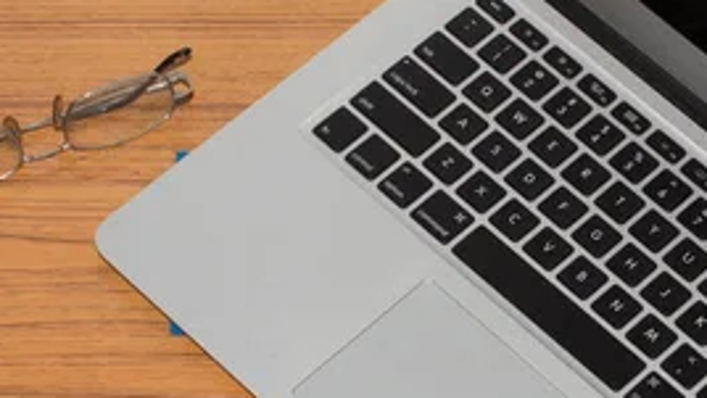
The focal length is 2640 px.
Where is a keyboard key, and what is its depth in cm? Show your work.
Pixel: (550, 309)
Opposite edges: (465, 238), (634, 378)
Span in the image = √((634 - 465)² + (378 - 238)²) = 219 px
Real span ≈ 9.2 cm
Depth = focal length · real span / span in the image = 2640 · 9.2 / 219 = 110.9 cm
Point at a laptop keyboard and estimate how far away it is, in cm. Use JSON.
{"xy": [652, 272], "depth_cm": 110.5}
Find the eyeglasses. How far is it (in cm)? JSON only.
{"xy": [9, 135], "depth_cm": 115.1}
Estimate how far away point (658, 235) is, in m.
1.112
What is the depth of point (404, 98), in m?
1.145
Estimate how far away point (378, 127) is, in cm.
114.2
